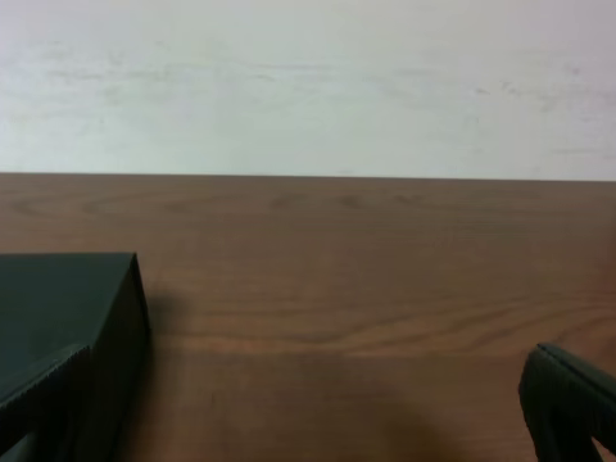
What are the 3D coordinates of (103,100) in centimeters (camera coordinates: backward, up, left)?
(-54.4, 17.5, 27.5)

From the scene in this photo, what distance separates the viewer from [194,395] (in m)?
0.284

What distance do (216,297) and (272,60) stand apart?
0.322 metres

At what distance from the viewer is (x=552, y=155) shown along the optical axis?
0.624m

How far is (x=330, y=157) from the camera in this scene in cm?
60.4

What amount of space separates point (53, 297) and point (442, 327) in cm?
29.3

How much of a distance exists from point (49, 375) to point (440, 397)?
278 millimetres

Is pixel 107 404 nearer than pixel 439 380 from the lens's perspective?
Yes

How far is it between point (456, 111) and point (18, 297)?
0.548 meters

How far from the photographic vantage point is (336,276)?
1.353 ft

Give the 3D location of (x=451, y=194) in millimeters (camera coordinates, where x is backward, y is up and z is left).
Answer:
(-590, 51, -199)

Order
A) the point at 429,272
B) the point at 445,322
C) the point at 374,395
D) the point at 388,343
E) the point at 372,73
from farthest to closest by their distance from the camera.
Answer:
the point at 372,73 > the point at 429,272 > the point at 445,322 > the point at 388,343 > the point at 374,395

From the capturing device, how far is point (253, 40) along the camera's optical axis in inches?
20.40

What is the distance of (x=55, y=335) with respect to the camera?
21.6 centimetres

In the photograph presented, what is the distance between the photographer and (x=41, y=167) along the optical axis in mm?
587

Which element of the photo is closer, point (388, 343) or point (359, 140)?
point (388, 343)

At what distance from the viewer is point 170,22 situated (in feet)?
1.647

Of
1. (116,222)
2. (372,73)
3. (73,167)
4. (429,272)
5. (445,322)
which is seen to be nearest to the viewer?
(445,322)

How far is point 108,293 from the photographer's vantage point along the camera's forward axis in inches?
9.73

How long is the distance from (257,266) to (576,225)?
402 mm

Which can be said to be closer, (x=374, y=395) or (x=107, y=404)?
(x=107, y=404)

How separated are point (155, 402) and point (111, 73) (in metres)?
0.435

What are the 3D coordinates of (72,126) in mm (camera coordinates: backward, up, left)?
(-559, 145, 326)
